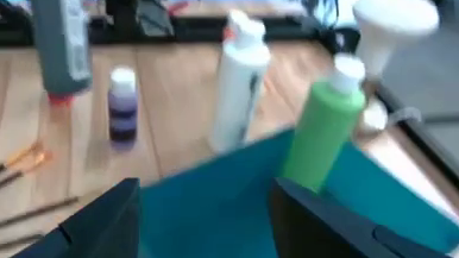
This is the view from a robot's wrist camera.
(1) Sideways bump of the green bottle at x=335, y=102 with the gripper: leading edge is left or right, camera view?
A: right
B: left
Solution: A
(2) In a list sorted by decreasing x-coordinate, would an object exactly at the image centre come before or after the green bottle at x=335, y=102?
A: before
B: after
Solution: B
